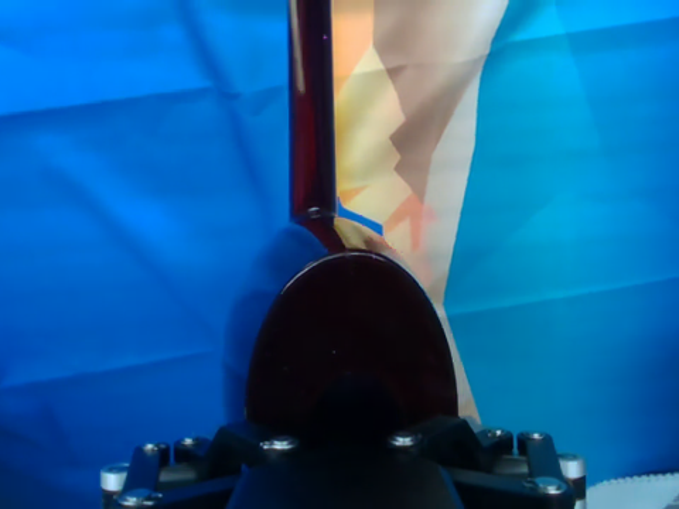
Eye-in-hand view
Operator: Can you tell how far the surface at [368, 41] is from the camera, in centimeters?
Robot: around 40.3 centimeters
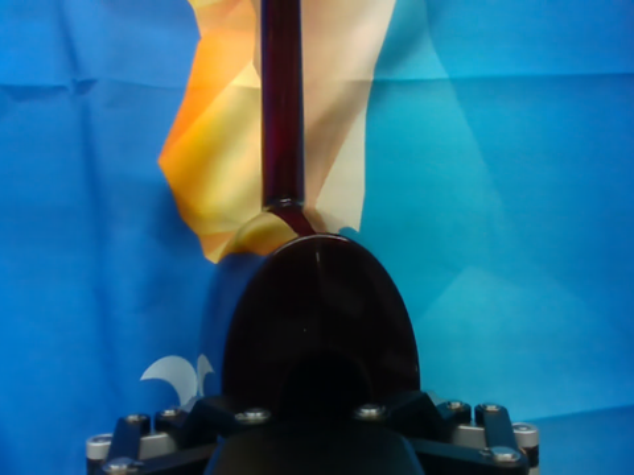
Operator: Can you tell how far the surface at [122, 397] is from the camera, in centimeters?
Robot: around 34.4 centimeters
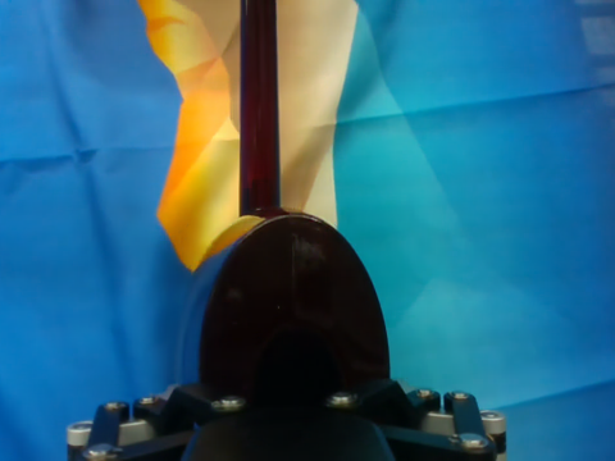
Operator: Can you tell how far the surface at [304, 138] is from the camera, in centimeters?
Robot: around 39.7 centimeters
